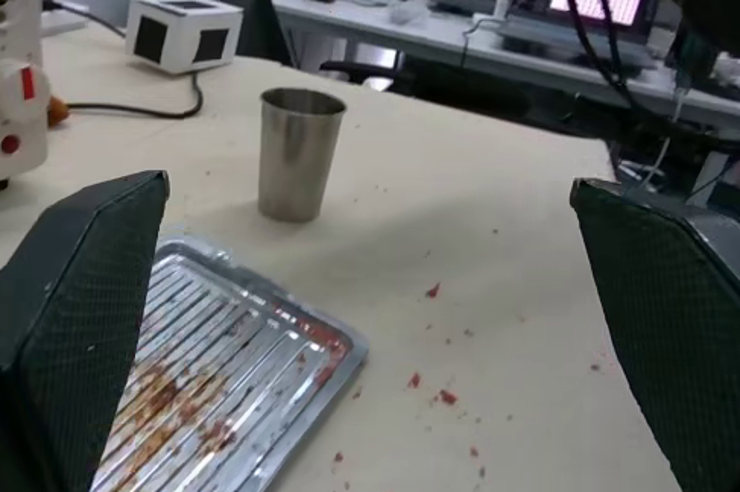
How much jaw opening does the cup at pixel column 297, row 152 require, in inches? I'd put it at 2.0in.
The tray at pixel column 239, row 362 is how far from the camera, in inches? The tray at pixel column 239, row 362 sits about 11.3in away.
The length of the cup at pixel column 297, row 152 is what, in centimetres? About 9.9cm.
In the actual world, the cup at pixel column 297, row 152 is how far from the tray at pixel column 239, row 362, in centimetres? It's about 16.1cm.
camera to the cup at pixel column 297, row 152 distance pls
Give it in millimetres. Approximately 410mm.
